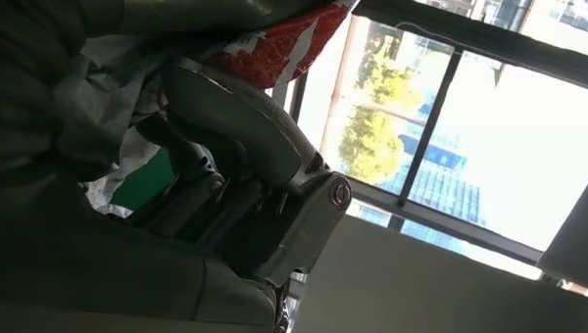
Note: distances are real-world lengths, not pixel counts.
**Question:** Measure the straight-line distance from the point at (518, 176) to the point at (515, 25).
**Answer:** 0.67 m

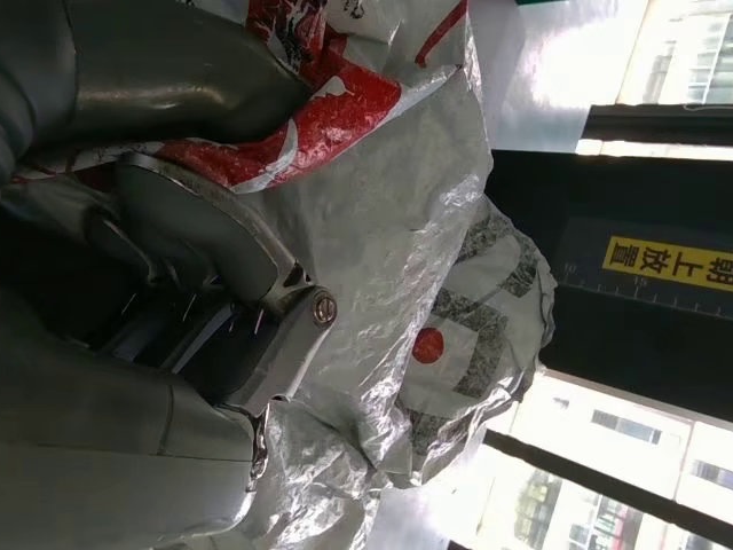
**Question:** Measure the straight-line distance from the yellow label at (708, 269) to the point at (684, 385).
**Answer:** 0.06 m

